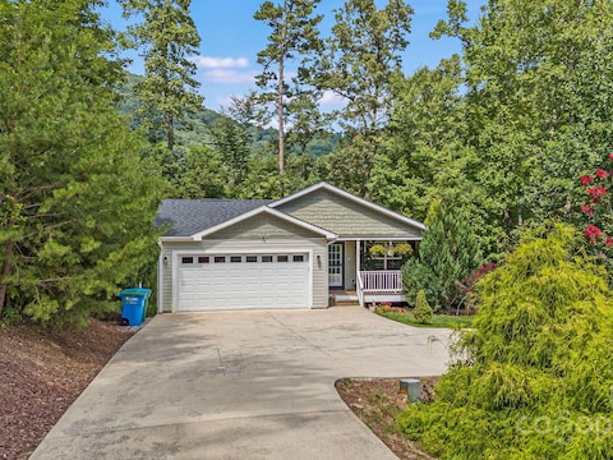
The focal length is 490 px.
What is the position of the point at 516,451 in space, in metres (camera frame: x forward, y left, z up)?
(4.26, -1.85, -1.95)

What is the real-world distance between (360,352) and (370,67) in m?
23.6

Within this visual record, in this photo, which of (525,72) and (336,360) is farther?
(525,72)

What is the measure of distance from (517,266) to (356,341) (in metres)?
6.49

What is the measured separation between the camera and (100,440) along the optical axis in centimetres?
533

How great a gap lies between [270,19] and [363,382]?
2790cm

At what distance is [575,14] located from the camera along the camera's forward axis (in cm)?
2093

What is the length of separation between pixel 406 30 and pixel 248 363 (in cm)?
2751

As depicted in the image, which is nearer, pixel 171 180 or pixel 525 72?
pixel 525 72

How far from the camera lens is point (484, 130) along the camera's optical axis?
21520mm

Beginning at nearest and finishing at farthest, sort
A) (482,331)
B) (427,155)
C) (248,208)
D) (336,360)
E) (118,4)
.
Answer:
(482,331) < (336,360) < (248,208) < (427,155) < (118,4)

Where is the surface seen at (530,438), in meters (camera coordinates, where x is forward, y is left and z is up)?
(4.15, -1.93, -1.80)

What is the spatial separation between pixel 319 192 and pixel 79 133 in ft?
36.1

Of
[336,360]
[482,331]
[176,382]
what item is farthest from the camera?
[336,360]

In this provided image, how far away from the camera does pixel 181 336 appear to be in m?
11.7

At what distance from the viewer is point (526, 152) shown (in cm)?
2024

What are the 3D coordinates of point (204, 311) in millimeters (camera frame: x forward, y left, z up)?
(15975, 3219, -2585)

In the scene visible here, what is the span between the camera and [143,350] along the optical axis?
400 inches

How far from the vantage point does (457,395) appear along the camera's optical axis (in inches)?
208

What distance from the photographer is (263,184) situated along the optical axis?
2970 cm

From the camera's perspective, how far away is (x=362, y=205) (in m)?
18.2

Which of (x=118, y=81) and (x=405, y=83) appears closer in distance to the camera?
(x=118, y=81)

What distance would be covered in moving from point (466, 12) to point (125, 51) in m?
16.8
